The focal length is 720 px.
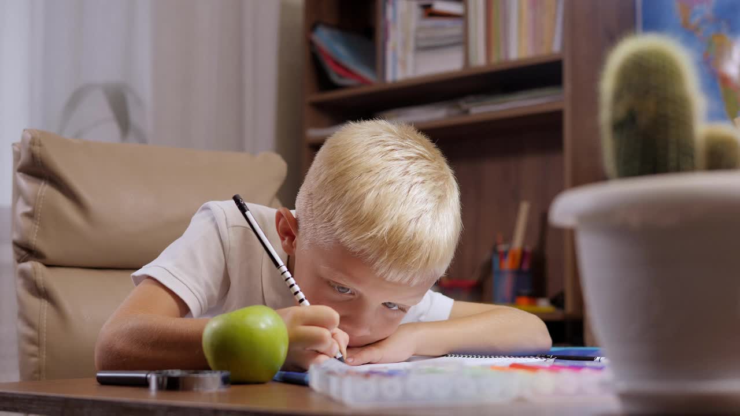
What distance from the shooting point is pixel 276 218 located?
3.99 ft

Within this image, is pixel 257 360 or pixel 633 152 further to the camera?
pixel 257 360

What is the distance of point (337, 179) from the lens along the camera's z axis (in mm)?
1071

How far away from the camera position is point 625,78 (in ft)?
1.46

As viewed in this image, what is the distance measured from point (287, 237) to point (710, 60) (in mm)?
1703

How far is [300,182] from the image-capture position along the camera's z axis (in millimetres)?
2875

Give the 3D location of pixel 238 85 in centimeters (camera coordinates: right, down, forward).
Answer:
(-49, -46, 270)

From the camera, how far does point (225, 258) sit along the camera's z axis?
127cm

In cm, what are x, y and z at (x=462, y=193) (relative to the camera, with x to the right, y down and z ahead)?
(36, -6, 277)

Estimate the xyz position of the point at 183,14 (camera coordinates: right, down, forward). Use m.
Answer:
(-0.65, -0.67, 2.51)

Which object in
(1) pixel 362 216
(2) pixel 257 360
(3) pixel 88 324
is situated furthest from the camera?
(3) pixel 88 324

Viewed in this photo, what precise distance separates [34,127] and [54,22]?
1.10ft

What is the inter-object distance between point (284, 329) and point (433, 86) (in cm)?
191

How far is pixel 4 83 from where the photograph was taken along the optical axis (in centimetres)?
206

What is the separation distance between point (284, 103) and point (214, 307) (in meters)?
1.71

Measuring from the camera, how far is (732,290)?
0.41 meters

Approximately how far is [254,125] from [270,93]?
0.45 feet

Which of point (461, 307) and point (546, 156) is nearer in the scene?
point (461, 307)

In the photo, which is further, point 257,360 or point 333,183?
point 333,183

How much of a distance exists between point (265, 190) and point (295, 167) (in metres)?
1.18

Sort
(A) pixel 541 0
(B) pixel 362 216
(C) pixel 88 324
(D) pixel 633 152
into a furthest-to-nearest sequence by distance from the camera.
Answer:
(A) pixel 541 0 > (C) pixel 88 324 > (B) pixel 362 216 > (D) pixel 633 152

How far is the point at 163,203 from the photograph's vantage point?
60.7 inches

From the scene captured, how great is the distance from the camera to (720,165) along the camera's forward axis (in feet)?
1.44
